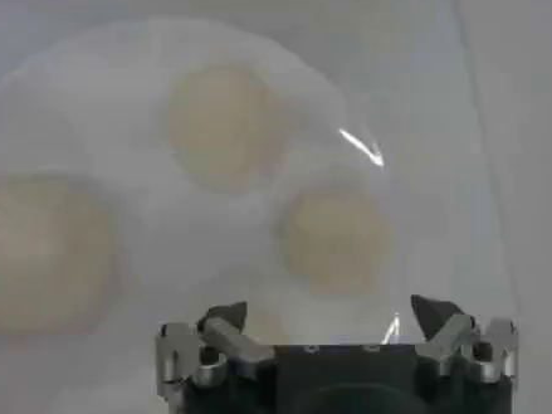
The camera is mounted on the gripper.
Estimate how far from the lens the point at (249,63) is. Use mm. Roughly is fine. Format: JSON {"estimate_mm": 299}
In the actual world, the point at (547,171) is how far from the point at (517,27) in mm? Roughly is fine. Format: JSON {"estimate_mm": 153}
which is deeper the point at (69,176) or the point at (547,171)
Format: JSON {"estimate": "point at (547,171)"}
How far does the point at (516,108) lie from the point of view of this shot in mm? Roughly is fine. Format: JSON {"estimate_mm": 406}
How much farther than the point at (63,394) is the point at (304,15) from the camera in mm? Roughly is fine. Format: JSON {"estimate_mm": 122}
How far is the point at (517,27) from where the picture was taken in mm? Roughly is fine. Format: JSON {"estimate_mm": 399}
